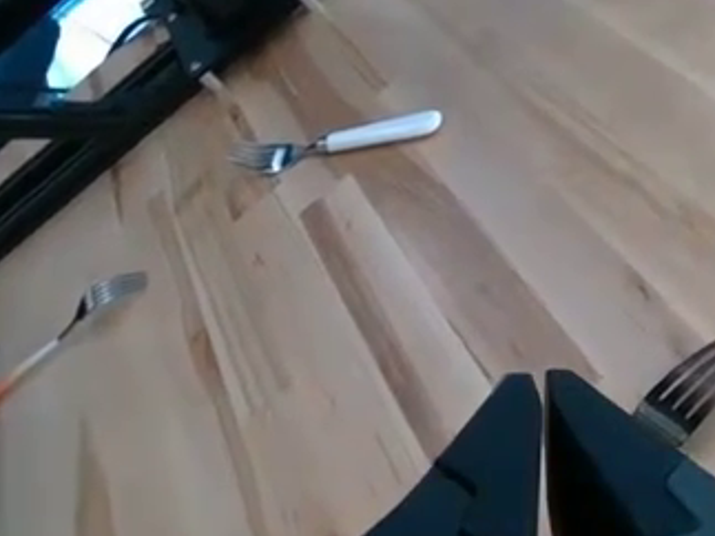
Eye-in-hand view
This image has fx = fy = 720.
Camera distance of pixel (x=490, y=7)? Answer: 48.4 centimetres
please estimate depth for pixel (x=47, y=262) Answer: 63.5 centimetres
Between pixel (x=375, y=386) and pixel (x=702, y=390), which is at greater depth? Answer: pixel (x=375, y=386)
How much distance separates the camera from pixel (x=94, y=297)? Answer: 54.7 centimetres
Please determine how far apart pixel (x=702, y=390) and pixel (x=47, y=262) are. Answer: 53.6 centimetres
Can you tell if pixel (x=337, y=530) is more than 80 centimetres away from the camera? Answer: no
